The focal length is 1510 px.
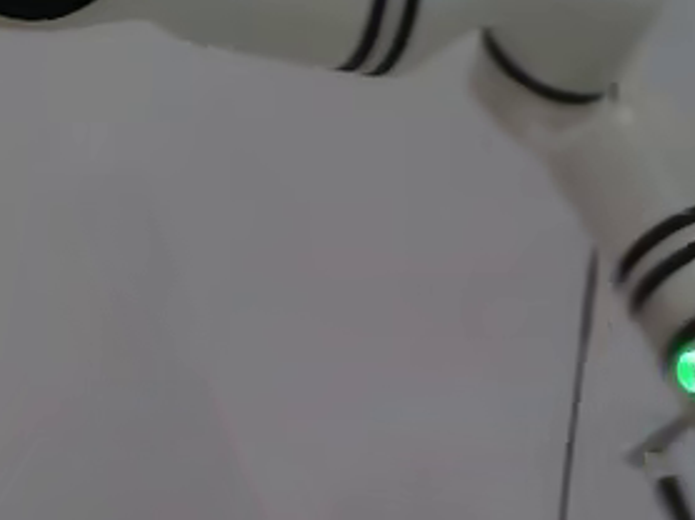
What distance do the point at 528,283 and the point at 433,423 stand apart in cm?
8.9

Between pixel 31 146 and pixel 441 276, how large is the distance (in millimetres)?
225

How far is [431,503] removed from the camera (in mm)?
802

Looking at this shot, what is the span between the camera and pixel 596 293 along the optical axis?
2.570ft

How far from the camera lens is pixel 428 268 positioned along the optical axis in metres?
0.79

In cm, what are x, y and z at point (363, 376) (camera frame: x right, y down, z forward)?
(0.9, 6.1, 79.6)

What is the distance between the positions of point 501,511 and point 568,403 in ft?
0.22

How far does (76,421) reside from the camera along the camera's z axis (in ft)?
2.66

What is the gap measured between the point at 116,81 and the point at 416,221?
0.565 feet

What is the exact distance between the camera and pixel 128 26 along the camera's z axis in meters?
0.78

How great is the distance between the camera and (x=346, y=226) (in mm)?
787

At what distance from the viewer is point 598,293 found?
78.2cm

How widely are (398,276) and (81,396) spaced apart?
0.588 feet

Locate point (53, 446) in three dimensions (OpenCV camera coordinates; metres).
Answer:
(-0.155, 0.098, 0.813)

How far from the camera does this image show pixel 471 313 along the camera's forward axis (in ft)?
2.59

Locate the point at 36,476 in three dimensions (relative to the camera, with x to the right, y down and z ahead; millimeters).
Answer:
(-164, 114, 816)

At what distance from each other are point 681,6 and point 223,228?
0.26 metres

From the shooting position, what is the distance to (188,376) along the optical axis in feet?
2.63
